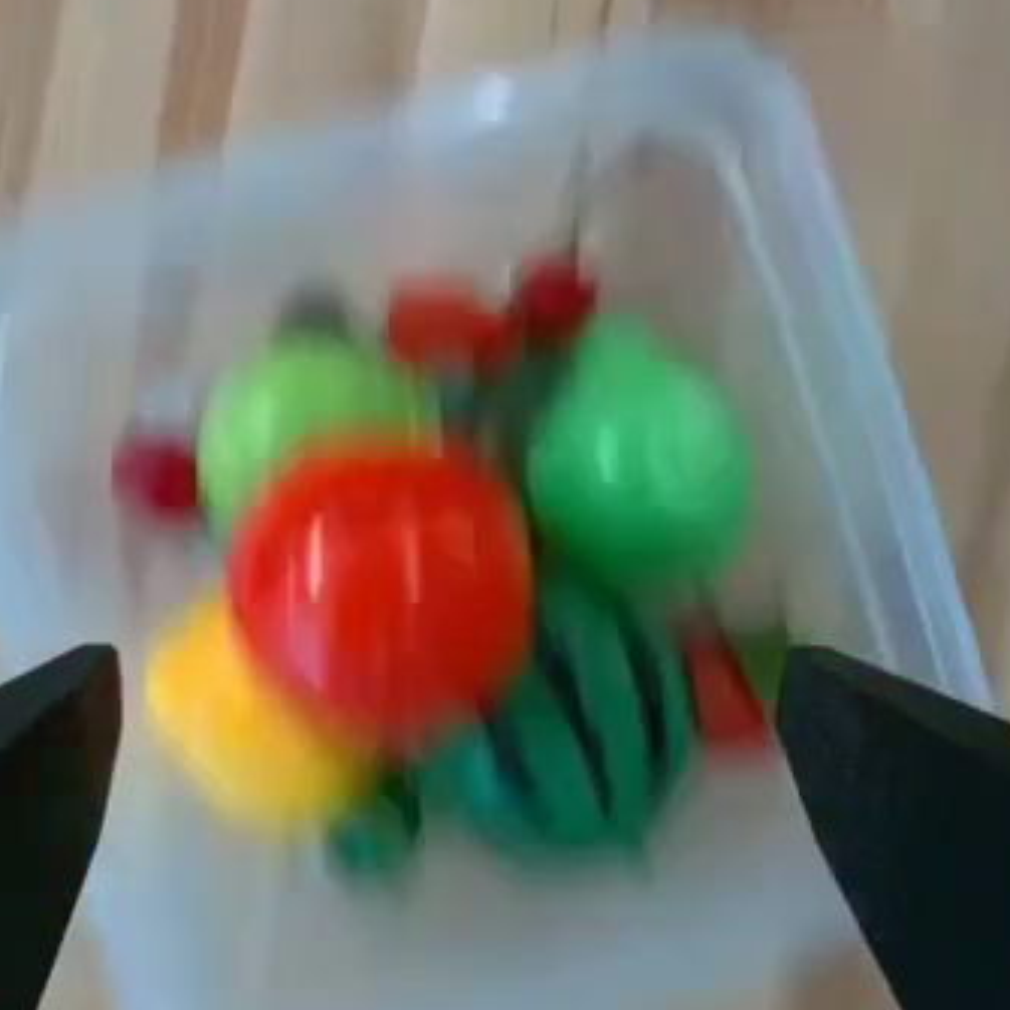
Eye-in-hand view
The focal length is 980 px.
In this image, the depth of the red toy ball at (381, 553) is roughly 6.7 inches.
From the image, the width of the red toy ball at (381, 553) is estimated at 2.2 inches.
